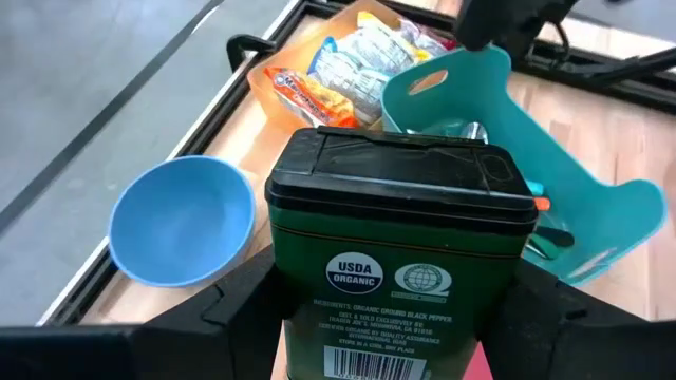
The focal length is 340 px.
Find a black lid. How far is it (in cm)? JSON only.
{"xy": [396, 211], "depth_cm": 6.7}
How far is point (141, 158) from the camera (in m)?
1.527
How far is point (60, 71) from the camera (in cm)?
180.8
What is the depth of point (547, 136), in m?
0.406
